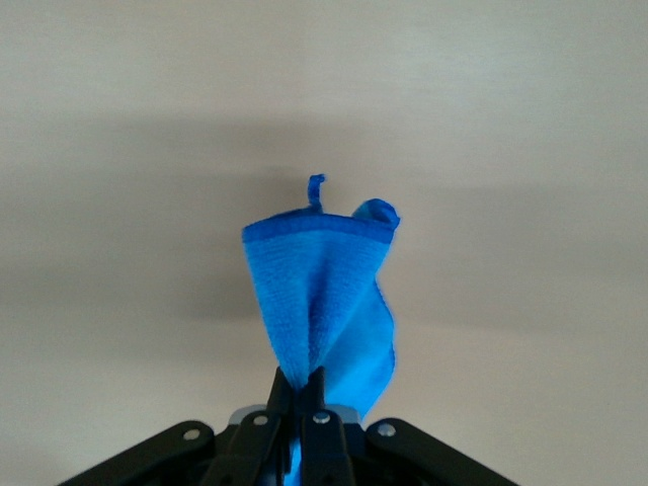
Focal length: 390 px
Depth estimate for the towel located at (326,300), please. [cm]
17.2 cm

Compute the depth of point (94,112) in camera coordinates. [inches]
14.4 in

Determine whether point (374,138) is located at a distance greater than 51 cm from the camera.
no

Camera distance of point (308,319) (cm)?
17.1 cm

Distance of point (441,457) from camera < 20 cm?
yes

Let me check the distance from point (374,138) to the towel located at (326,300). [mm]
224 mm

